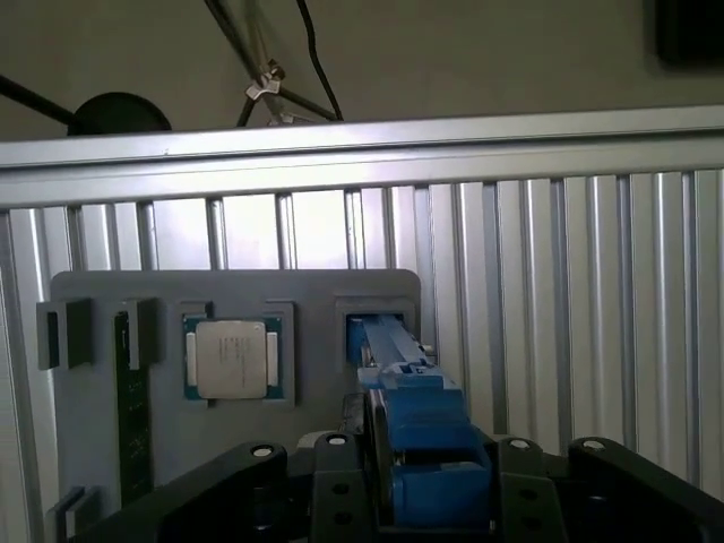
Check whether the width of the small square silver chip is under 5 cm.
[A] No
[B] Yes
[B]
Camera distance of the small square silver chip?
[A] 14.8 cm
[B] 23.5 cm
[B]
